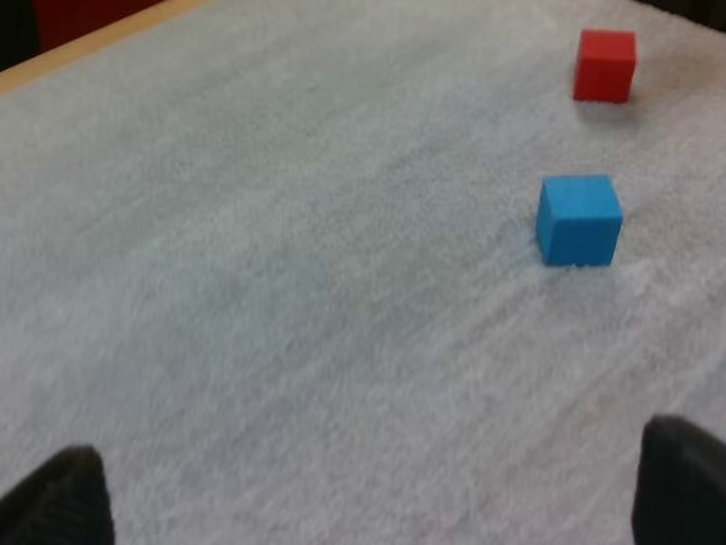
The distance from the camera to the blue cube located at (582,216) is 459 mm.
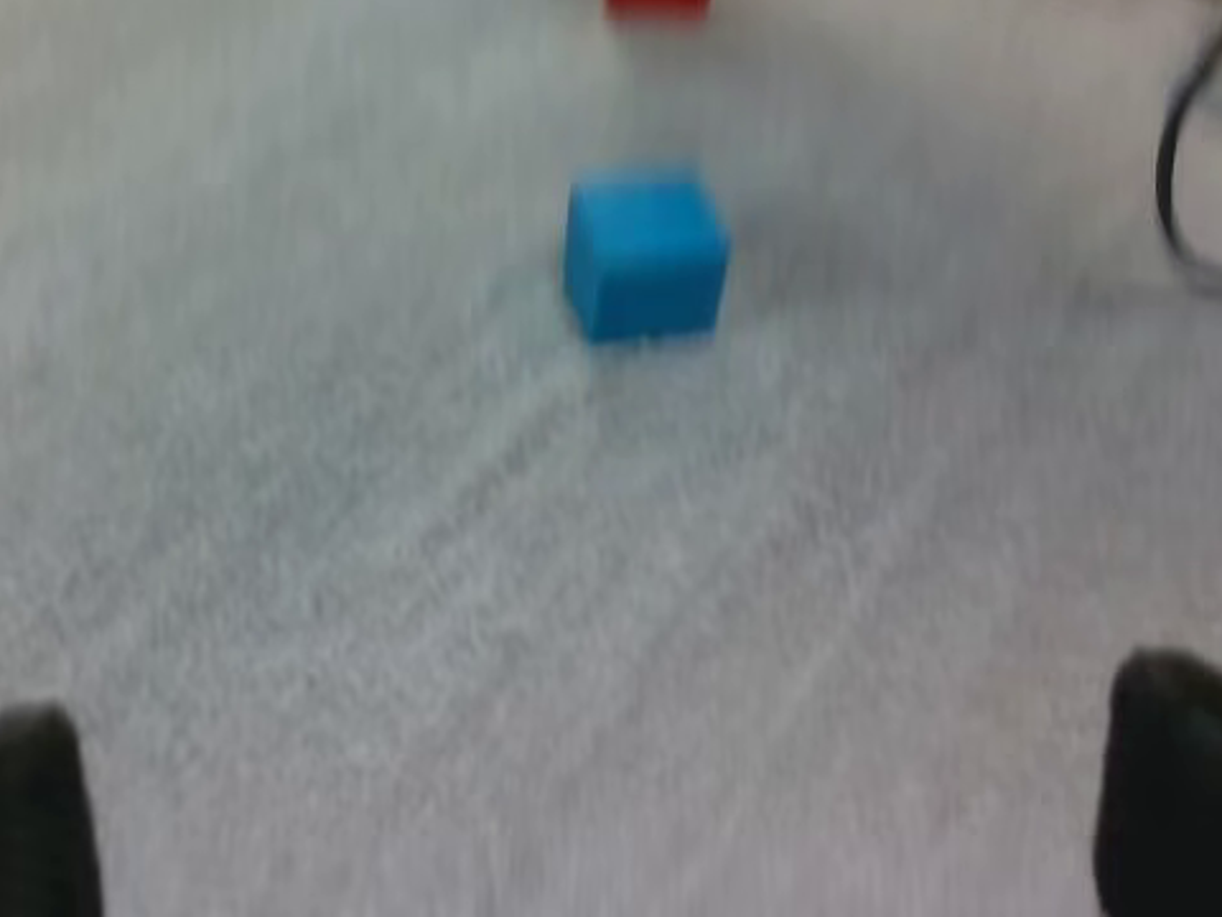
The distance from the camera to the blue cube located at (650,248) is 439 mm.
